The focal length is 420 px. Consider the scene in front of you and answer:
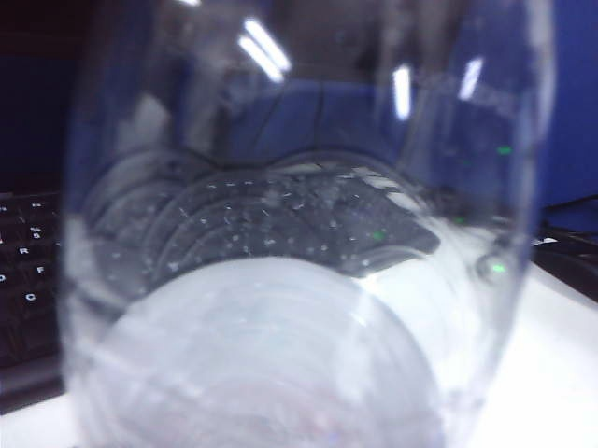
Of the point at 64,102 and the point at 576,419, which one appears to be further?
the point at 64,102

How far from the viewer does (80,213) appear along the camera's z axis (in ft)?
0.925

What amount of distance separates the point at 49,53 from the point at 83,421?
20.2cm

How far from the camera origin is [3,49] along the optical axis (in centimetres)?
23.1

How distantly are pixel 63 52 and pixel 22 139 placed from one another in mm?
162

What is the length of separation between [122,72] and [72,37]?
7.3cm

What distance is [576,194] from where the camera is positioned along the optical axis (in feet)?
1.903

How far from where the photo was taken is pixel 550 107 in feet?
1.881

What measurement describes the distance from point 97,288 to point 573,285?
402 mm

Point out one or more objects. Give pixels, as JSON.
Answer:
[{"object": "bottle", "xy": [299, 281]}]

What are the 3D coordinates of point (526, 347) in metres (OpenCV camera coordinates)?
(0.159, 0.089, 0.308)

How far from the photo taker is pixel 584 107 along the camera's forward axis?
0.550 metres

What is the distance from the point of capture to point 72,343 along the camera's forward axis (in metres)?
0.215

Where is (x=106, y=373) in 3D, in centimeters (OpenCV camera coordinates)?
(-9.5, 7.1, 20.2)

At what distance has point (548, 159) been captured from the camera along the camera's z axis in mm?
593

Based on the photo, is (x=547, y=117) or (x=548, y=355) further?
(x=547, y=117)

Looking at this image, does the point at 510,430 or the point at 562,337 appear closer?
the point at 510,430

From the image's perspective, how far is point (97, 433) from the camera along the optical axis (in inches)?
7.32
